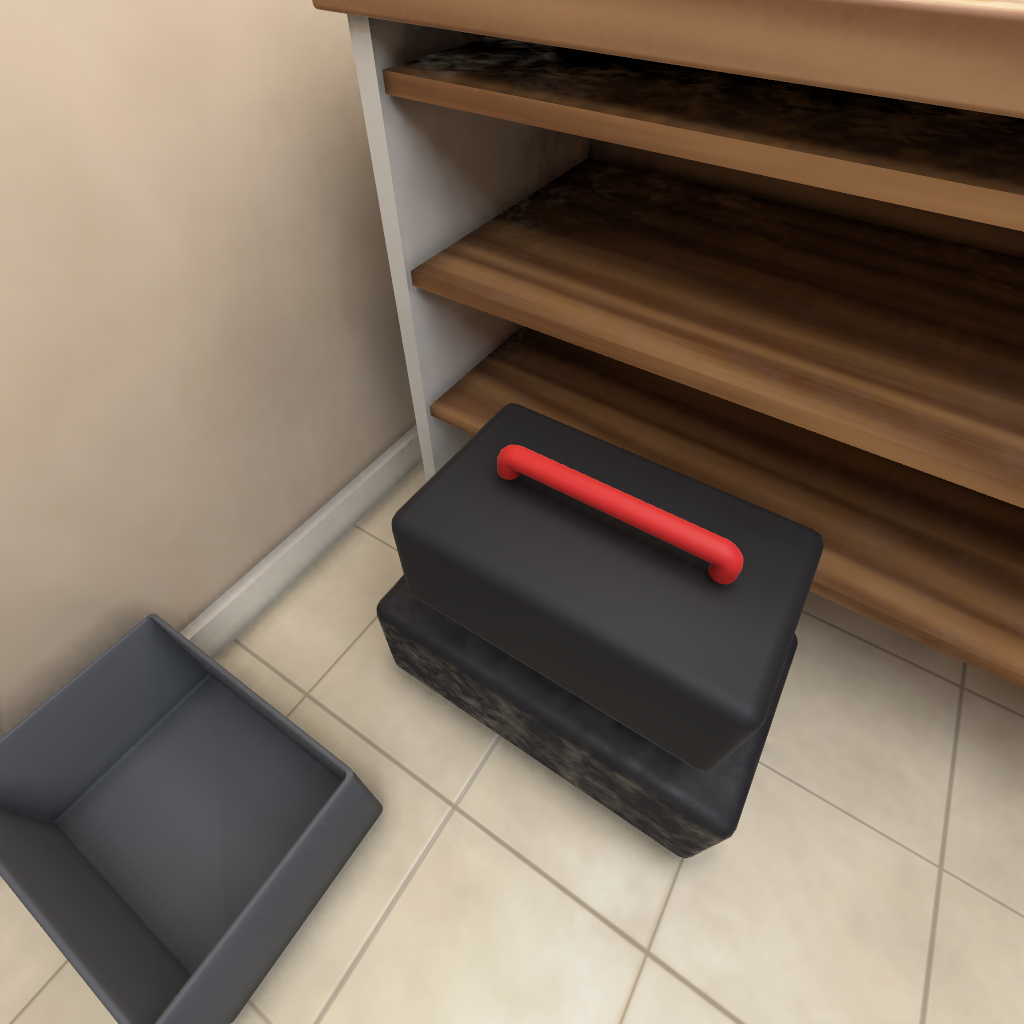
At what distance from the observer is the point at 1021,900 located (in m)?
0.79

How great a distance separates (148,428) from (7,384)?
16.3 centimetres

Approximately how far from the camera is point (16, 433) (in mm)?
612

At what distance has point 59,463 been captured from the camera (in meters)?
0.66

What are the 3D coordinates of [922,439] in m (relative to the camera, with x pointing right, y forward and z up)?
(0.430, 0.565, 0.076)

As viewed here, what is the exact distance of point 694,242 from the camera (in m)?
0.85

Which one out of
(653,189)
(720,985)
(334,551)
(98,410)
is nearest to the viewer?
(98,410)

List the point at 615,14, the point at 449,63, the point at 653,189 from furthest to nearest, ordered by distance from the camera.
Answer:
1. the point at 653,189
2. the point at 449,63
3. the point at 615,14

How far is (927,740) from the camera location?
92.5 centimetres

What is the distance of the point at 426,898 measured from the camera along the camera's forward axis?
78.0 centimetres

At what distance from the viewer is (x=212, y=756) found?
2.926 ft

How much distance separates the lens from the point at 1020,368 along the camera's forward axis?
0.65 meters

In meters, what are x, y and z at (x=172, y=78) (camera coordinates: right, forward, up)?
(-0.373, 0.593, 0.476)

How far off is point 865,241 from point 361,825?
118.1cm

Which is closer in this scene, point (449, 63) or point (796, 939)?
point (449, 63)

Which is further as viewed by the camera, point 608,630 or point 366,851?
point 366,851

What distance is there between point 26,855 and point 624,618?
2.626 feet

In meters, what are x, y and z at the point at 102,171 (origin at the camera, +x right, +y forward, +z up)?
(-0.437, 0.576, 0.363)

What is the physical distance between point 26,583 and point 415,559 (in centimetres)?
50.3

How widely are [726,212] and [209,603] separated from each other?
1134 millimetres

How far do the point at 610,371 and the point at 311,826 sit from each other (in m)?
0.88

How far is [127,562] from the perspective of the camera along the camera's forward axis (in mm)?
799

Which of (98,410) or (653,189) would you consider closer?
(98,410)
